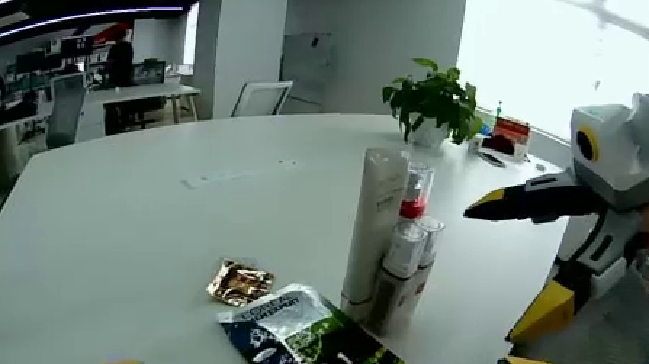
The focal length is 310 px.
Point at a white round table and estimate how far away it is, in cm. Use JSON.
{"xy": [128, 240], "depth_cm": 38.5}
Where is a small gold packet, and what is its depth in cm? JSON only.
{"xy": [240, 282], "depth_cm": 34.6}
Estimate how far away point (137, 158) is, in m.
0.676
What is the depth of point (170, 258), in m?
0.366
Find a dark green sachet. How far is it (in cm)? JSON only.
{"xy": [309, 354], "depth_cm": 27.0}
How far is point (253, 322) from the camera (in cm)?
29.5
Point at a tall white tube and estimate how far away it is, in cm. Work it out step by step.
Position in the image: (373, 226)
Opposite edges: (353, 229), (390, 235)
Size in pixels = sqrt((390 - 353)**2 + (235 - 229)**2) = 37 px
Real size ~ 3.3 cm
Depth = focal length * real size / size in pixels = 310 * 3.3 / 37 = 27.6 cm
